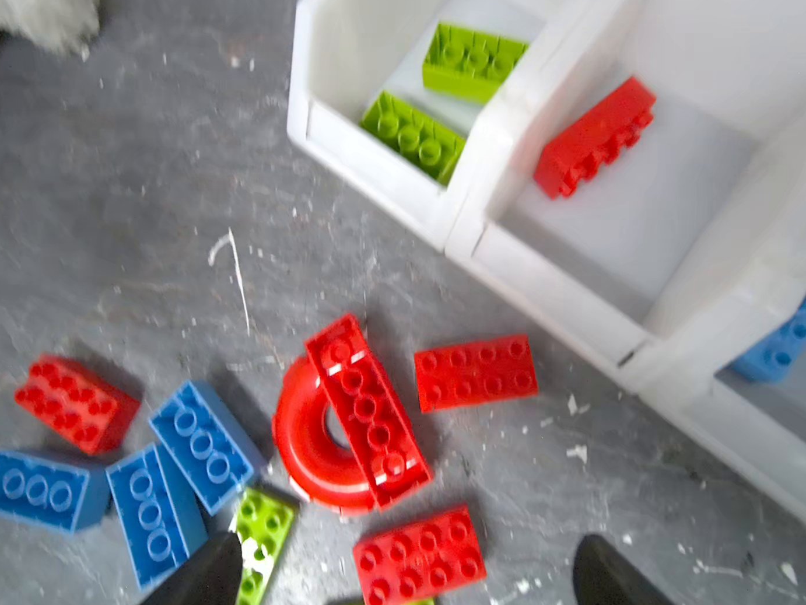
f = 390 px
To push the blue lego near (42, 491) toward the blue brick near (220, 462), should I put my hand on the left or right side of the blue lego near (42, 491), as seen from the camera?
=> left
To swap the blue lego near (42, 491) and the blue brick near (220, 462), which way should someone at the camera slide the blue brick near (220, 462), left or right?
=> left
